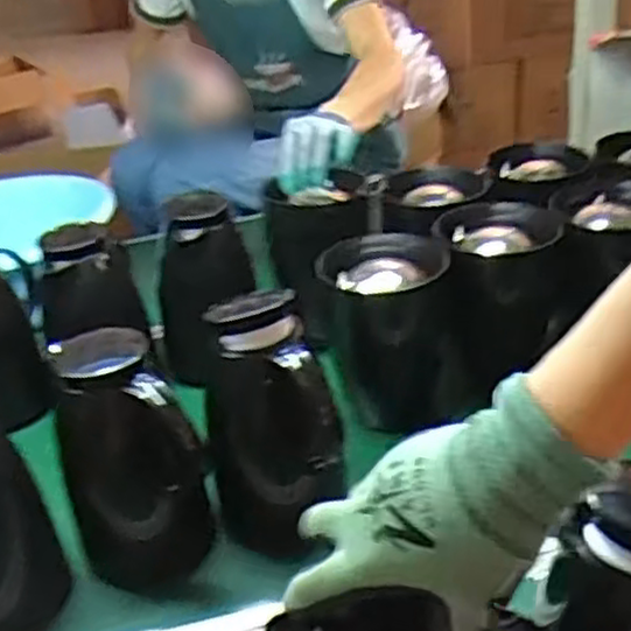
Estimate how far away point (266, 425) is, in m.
0.716
